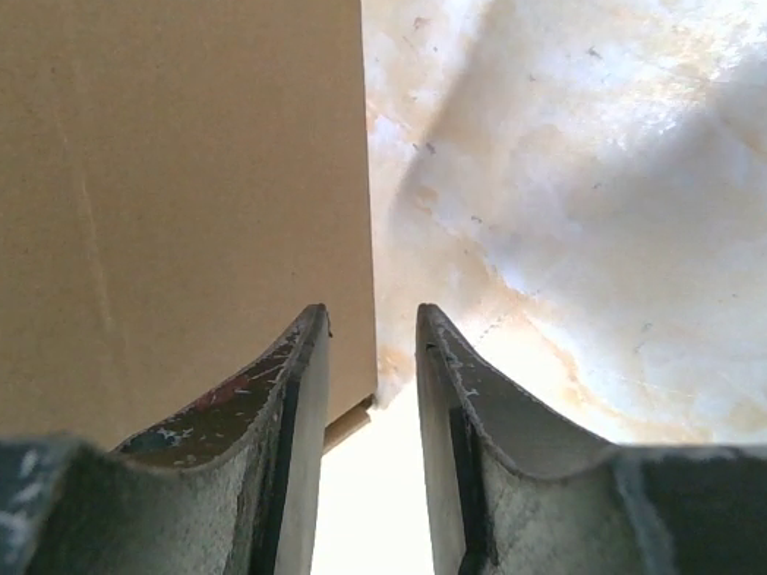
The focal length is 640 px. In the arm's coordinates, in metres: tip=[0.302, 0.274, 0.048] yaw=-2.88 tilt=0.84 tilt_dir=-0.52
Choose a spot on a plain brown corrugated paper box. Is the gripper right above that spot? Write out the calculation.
Plain brown corrugated paper box: pixel (68, 161)
Where the gripper would land: (452, 272)
Offset right in the image ≈ -0.044 m
Offset up in the image ≈ 0.039 m
Image right, in the arm's axes = (cos(yaw), sin(yaw)) = (cos(-2.88), sin(-2.88)) = (-0.966, -0.259)
Image up, in the arm's axes = (-sin(yaw), cos(yaw)) = (0.259, -0.966)
Move = offset right × image right + offset up × image up = -0.044 × (-0.966, -0.259) + 0.039 × (0.259, -0.966) = (0.053, -0.026) m
New position = tip + move = (0.302, 0.274) + (0.053, -0.026) = (0.355, 0.248) m
Distance to move = √(0.053² + (-0.026)²) = 0.059 m
Lined up (within 0.02 m)? 0.059 ≥ 0.02, so no
